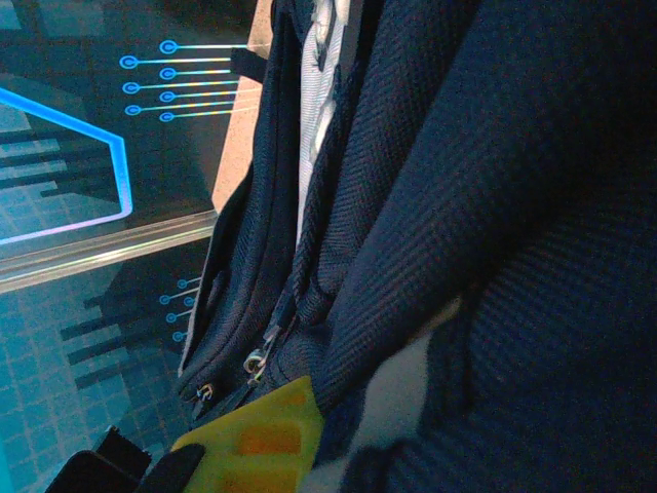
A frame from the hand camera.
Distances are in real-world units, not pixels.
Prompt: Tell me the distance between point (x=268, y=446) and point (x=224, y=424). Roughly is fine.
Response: Approx. 9 millimeters

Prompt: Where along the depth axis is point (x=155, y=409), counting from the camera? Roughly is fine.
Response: Approx. 679 millimeters

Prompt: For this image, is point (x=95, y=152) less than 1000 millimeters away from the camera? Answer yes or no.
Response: Yes

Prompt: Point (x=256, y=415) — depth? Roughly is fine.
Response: Approx. 72 millimeters

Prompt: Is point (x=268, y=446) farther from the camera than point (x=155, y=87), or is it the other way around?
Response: Point (x=155, y=87)

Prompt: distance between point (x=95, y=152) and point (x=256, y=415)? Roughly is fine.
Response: Approx. 545 millimeters

